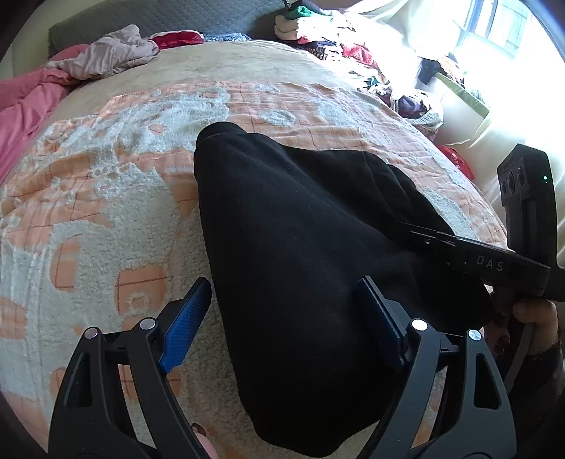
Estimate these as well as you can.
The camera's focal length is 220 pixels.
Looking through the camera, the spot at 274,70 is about 564 mm away.
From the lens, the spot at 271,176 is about 151 mm away.
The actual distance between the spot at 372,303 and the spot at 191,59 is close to 964 mm.
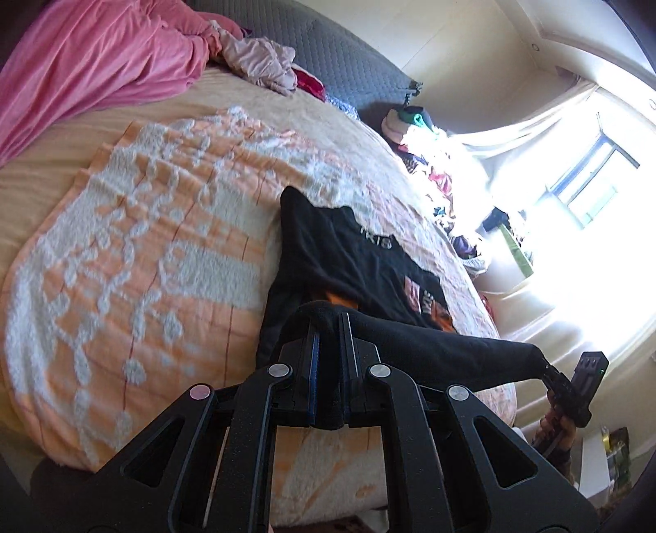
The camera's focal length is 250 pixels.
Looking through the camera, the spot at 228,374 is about 178 mm away.
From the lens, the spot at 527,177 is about 1662 mm away.
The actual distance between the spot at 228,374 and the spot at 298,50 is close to 2108 mm.
